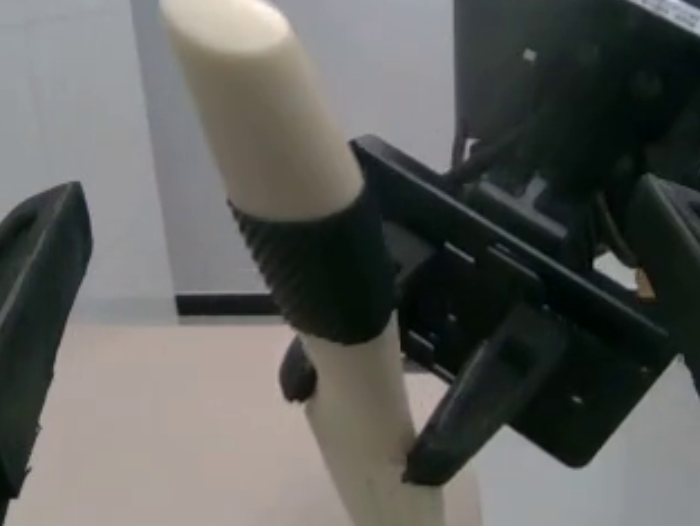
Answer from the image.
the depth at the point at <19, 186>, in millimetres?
988 mm.
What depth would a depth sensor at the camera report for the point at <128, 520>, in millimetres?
581 mm.
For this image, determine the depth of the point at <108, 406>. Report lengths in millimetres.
747 mm.
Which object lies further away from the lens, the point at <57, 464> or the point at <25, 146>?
The point at <25, 146>.
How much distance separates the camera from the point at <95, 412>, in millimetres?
734 mm.
